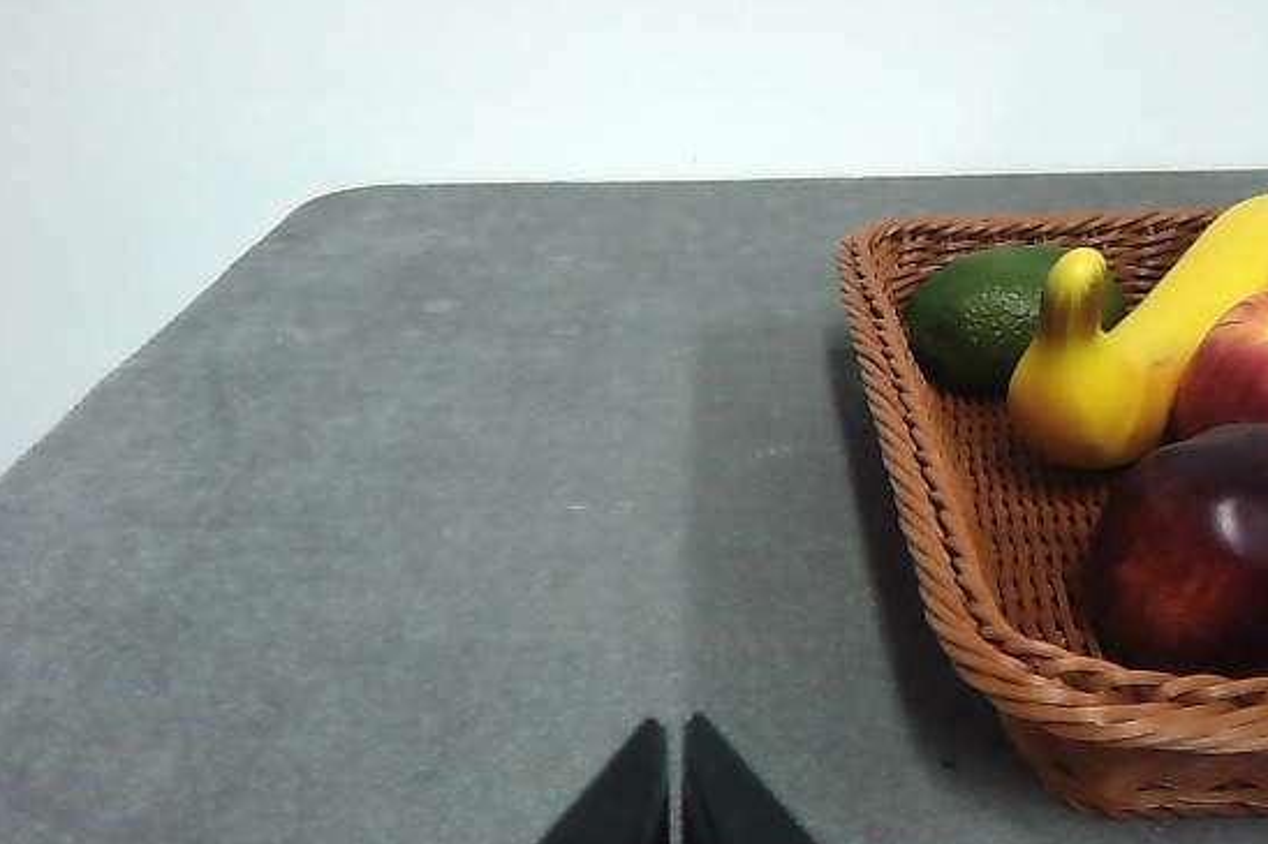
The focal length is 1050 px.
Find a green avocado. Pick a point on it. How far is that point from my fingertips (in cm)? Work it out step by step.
Where the fingertips would meet: pixel (685, 748), depth ≈ 12.3 cm
Green avocado: pixel (989, 317), depth ≈ 38.7 cm
Ahead = object depth - fingertip depth = 38.7 - 12.3 = 26.4 cm
Right of the fingertips ≈ 11.4 cm
Down from the fingertips ≈ -9.5 cm
Straight-line distance = sqrt(ahead^2 + right^2 + down^2) = sqrt(26.4^2 + 11.4^2 + (-9.5)^2) = 30.3 cm
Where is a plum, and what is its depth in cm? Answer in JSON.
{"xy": [1227, 546], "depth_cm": 24.8}
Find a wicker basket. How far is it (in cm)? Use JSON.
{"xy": [938, 521], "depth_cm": 26.2}
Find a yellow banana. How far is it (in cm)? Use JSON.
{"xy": [1146, 345], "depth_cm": 34.2}
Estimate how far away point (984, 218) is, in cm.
43.7
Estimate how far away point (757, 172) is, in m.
0.707
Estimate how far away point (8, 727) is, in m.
0.289
